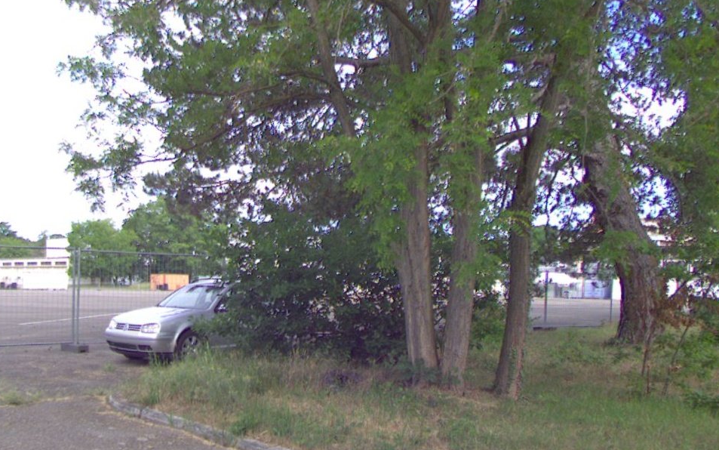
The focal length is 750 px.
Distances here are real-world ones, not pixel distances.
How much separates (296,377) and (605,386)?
4.32m

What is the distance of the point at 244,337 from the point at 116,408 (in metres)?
2.36

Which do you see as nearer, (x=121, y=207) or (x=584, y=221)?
(x=121, y=207)

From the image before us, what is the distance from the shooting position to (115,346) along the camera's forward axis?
12329 mm

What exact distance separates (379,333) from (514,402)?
6.80 ft

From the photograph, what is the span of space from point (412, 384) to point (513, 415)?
4.52 ft

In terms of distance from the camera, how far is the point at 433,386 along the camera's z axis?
28.1 feet

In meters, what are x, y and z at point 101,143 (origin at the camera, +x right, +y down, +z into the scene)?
(-3.58, -1.12, 10.12)

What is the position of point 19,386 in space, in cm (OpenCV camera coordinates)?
(-457, 208, 943)

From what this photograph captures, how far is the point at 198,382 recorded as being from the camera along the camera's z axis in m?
8.33

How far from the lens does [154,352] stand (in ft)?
38.4

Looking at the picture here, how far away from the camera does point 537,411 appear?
7.96 metres

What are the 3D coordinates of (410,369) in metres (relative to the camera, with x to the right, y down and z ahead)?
(0.56, 1.58, 8.68)

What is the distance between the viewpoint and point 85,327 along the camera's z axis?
20.2 metres

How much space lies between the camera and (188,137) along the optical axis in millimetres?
11126

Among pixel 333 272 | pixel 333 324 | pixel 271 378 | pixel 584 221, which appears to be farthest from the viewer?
pixel 584 221

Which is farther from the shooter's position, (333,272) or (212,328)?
(212,328)

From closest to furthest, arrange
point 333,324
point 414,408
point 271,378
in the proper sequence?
point 414,408 → point 271,378 → point 333,324

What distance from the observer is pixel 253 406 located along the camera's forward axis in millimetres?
7250

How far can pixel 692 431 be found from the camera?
721 centimetres

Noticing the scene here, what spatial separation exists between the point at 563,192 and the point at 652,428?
14750mm

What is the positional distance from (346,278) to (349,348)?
93 centimetres

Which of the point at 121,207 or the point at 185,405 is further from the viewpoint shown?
the point at 121,207
